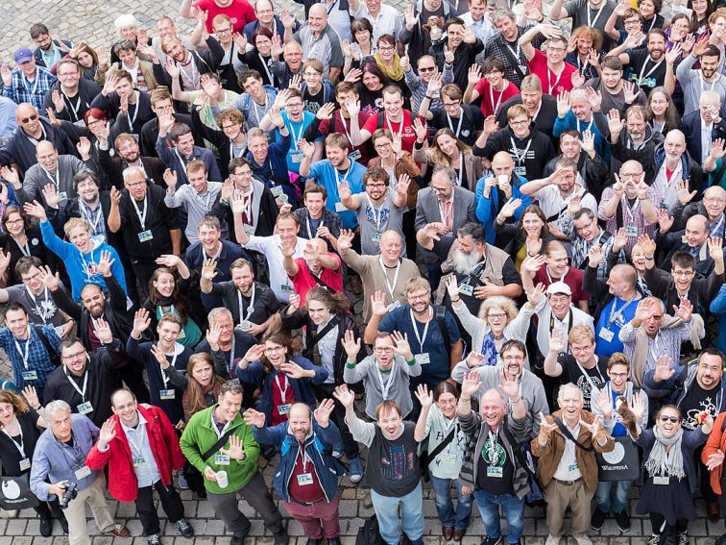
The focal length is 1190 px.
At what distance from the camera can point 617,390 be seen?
348 inches

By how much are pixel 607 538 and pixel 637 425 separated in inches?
53.2

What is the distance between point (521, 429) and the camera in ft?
29.2

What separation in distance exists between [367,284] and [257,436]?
1.90m

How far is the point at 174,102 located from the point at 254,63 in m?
1.06

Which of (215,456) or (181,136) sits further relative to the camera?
(181,136)

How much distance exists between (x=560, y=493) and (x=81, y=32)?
10459 millimetres

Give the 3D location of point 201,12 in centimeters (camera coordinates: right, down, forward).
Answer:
(-185, -299, 1395)

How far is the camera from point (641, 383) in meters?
9.31

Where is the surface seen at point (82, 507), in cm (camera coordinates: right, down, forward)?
(-221, 186, 964)

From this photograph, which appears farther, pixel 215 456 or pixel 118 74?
pixel 118 74

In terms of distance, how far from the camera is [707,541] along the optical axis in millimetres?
9468

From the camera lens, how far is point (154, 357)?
9860 mm

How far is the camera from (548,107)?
452 inches

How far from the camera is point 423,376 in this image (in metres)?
10.00

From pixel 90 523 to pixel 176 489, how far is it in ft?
2.80

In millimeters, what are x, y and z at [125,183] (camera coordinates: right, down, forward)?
(-2159, -815, 11102)

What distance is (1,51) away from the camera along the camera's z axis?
16398mm

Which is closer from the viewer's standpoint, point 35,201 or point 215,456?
point 215,456

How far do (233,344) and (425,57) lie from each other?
3.93 metres

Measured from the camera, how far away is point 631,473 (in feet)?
29.2
